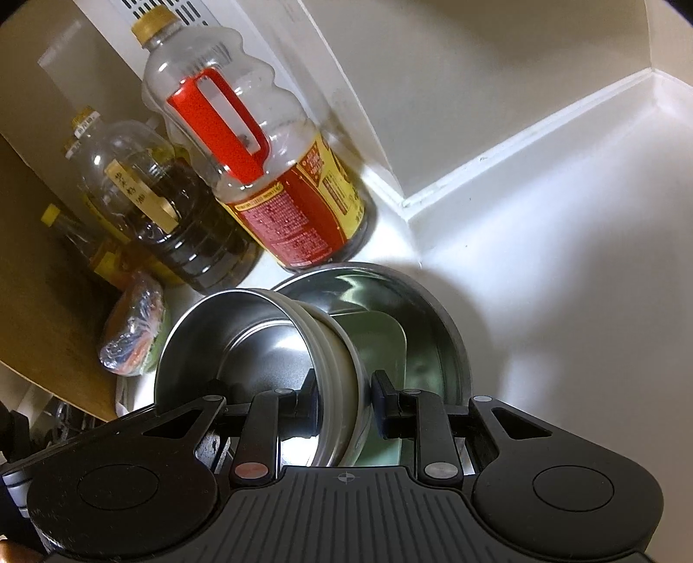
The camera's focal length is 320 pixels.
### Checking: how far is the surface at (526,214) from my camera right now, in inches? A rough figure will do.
roughly 10 inches

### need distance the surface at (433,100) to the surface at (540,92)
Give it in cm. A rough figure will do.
roughly 12 centimeters

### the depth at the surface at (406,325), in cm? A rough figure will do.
roughly 19 centimeters

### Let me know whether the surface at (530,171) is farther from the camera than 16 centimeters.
yes

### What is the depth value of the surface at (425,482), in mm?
roughly 56 millimeters

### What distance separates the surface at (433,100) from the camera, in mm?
roughly 194 millimeters

